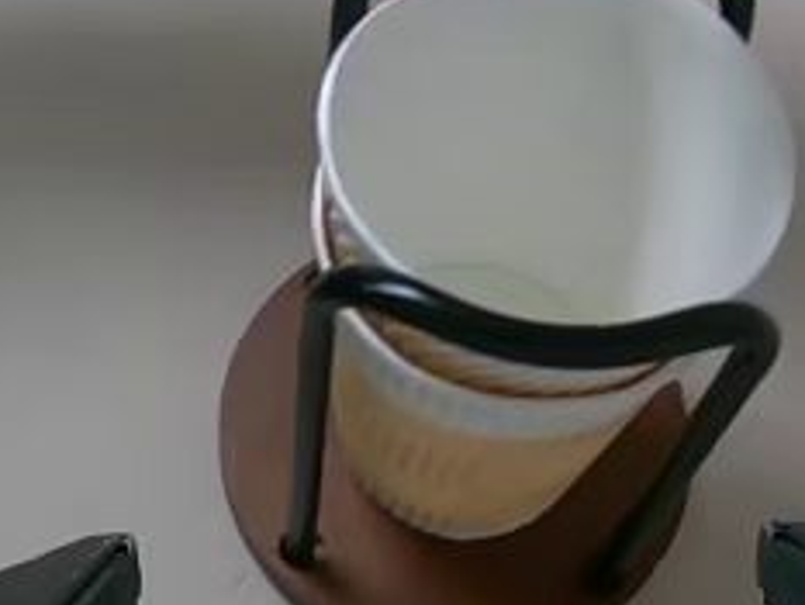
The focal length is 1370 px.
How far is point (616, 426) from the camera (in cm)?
22.7
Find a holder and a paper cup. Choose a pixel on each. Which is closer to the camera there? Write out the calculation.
Holder: pixel (409, 599), depth ≈ 28.4 cm
Paper cup: pixel (554, 136), depth ≈ 24.5 cm
Comparison: 24.5 < 28.4
Answer: paper cup
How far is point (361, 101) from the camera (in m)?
0.223
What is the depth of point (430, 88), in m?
0.234
